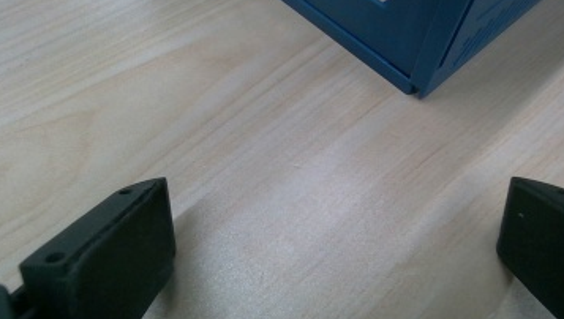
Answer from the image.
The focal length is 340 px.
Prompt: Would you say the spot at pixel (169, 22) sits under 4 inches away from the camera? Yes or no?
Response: no

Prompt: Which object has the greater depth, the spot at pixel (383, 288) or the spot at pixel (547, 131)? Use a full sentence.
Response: Between the spot at pixel (383, 288) and the spot at pixel (547, 131), the more distant from the lens is the spot at pixel (547, 131).

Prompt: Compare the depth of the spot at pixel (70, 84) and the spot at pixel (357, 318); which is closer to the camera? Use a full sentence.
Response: Between the spot at pixel (357, 318) and the spot at pixel (70, 84), the nearer to the camera turns out to be the spot at pixel (357, 318).

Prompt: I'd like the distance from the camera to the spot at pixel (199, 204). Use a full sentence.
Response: The distance between the lens and the spot at pixel (199, 204) is 4.2 inches.

